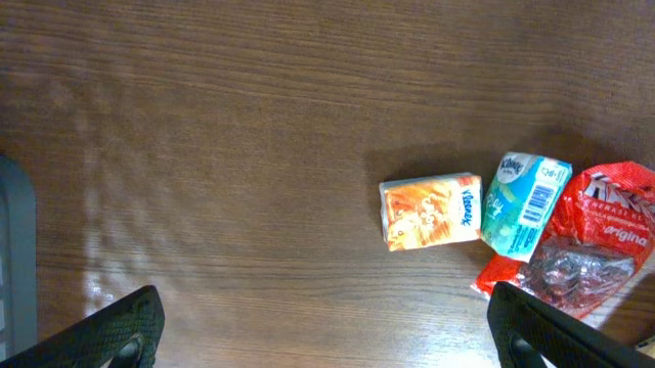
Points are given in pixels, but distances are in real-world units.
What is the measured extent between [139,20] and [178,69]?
0.045 metres

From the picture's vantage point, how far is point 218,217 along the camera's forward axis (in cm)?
28.5

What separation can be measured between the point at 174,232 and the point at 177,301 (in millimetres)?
65

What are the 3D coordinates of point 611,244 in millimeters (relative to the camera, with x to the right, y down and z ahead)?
(219, 47, 254)

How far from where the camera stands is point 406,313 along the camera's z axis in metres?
0.305

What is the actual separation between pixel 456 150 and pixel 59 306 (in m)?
0.379

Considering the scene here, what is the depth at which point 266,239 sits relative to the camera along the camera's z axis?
289 mm

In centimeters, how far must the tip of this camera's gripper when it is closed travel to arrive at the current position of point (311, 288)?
21.3

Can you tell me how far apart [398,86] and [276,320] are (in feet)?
0.760

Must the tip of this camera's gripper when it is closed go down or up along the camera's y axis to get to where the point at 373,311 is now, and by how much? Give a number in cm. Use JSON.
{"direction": "down", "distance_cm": 8.2}

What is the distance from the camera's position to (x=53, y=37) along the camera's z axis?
256mm

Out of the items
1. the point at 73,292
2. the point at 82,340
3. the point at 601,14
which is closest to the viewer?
the point at 82,340

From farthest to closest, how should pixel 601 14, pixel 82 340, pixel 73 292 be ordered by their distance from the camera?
pixel 73 292
pixel 601 14
pixel 82 340

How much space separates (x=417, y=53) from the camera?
0.857 feet

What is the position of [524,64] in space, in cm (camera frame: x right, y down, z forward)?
(15.7, -9.6, 26.4)

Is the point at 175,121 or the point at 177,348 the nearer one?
the point at 175,121

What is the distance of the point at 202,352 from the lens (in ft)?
1.017

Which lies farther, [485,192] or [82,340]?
[485,192]

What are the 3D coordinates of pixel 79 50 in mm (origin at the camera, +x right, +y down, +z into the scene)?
(-196, -105, 258)

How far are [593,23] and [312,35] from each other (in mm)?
220

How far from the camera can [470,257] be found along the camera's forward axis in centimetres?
29.5

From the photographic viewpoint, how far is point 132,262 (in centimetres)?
29.2

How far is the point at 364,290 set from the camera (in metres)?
0.300

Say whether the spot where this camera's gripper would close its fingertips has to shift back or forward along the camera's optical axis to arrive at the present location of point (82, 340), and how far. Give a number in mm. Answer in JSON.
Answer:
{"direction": "back", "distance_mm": 30}

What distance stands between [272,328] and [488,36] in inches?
12.21

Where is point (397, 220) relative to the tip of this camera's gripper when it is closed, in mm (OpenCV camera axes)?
(54, -6, 163)

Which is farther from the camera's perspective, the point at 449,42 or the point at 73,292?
the point at 73,292
